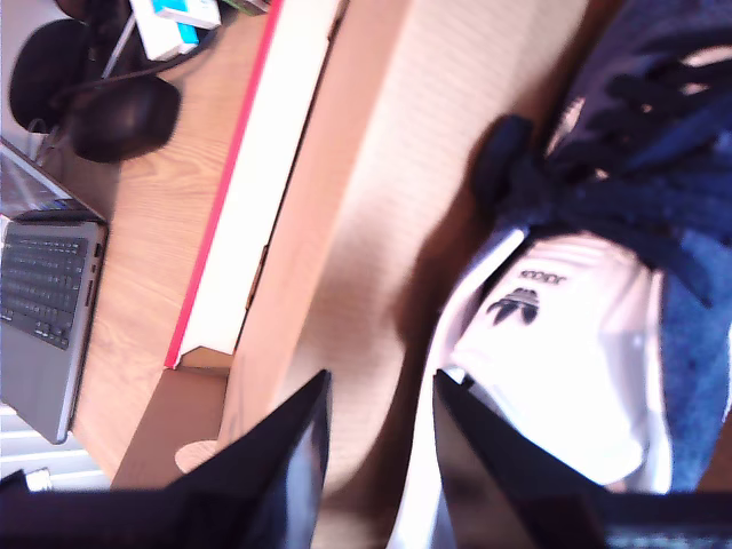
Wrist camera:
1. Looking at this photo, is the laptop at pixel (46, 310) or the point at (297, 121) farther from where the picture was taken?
The laptop at pixel (46, 310), it's more distant.
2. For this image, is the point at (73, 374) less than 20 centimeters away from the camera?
Nope.
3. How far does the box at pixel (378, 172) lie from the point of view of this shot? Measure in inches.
I'd say 5.9 inches.
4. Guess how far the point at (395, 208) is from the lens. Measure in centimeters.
It's roughly 15.7 centimeters from the lens.
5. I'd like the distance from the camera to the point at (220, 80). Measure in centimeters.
That's 45.0 centimeters.
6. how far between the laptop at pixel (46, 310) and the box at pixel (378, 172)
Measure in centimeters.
Straight line: 58.3 centimeters.
